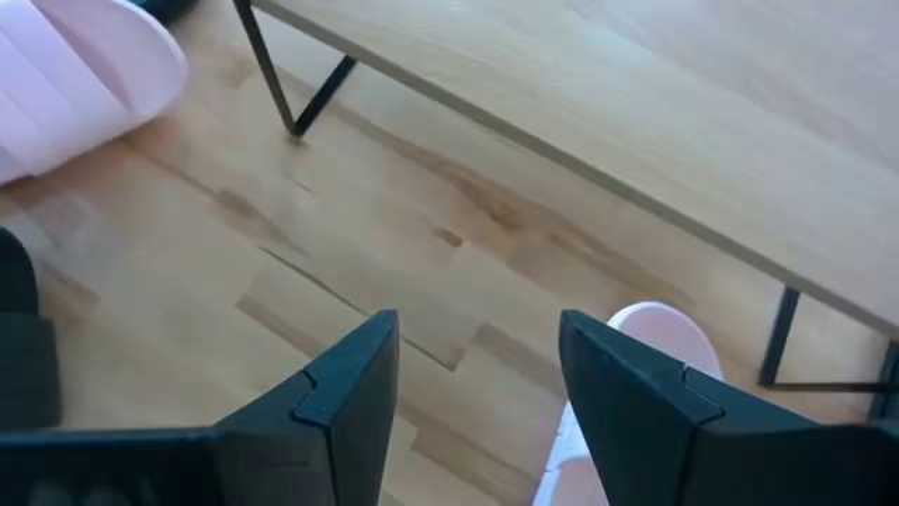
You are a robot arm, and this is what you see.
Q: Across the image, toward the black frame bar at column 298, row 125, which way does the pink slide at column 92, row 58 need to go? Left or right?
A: Right
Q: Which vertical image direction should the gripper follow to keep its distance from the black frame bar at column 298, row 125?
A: Down
